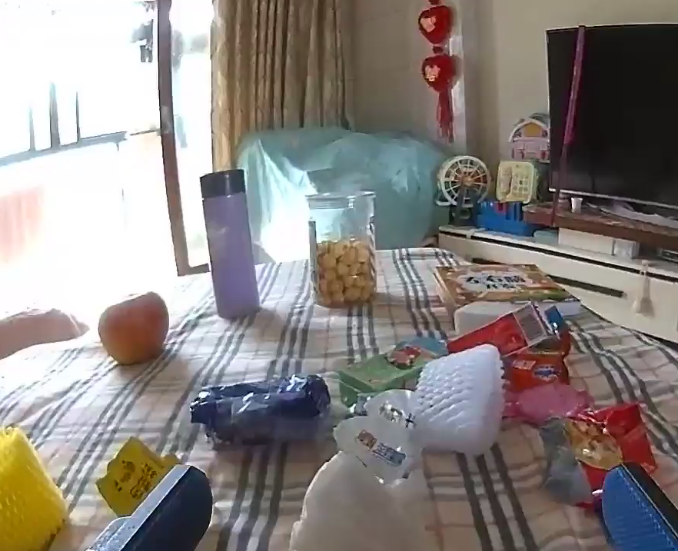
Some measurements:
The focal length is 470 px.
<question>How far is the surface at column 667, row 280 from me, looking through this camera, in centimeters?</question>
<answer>The surface at column 667, row 280 sits about 129.7 centimeters away.</answer>
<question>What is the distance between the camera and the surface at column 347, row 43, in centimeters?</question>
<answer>Looks like 290.0 centimeters.</answer>
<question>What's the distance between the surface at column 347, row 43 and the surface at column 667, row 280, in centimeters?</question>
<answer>Roughly 246.0 centimeters in a straight line.</answer>
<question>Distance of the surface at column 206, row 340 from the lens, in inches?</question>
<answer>About 22.1 inches.</answer>
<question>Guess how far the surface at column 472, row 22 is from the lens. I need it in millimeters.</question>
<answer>Its depth is about 2111 millimeters.</answer>
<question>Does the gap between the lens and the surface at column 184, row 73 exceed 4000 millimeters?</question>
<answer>no</answer>
